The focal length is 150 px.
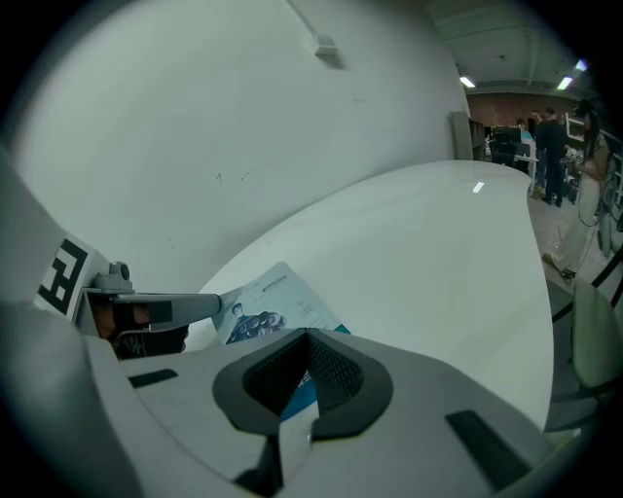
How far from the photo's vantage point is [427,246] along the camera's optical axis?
161mm

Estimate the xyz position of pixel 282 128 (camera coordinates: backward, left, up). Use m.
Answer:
(-0.369, 0.081, 0.395)

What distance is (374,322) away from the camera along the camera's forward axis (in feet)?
0.396

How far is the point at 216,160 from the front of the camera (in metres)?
0.340

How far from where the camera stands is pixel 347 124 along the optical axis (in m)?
0.427

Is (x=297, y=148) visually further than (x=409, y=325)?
Yes

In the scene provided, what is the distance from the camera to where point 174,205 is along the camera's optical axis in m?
0.334

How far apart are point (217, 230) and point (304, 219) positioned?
27.2cm

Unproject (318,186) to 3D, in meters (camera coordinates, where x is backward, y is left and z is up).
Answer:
(-0.486, -0.034, 0.245)

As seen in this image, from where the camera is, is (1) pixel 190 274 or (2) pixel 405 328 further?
(1) pixel 190 274

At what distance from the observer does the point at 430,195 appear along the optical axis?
10.08 inches

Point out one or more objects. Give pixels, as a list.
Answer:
- packet (265, 312)

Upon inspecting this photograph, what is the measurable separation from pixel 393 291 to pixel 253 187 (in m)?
0.449

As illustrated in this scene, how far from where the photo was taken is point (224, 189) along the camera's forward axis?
14.91 inches

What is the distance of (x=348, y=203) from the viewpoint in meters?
0.382

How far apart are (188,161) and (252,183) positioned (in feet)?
0.672

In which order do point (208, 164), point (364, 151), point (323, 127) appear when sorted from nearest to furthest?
1. point (208, 164)
2. point (323, 127)
3. point (364, 151)

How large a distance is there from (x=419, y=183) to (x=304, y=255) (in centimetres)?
38.9
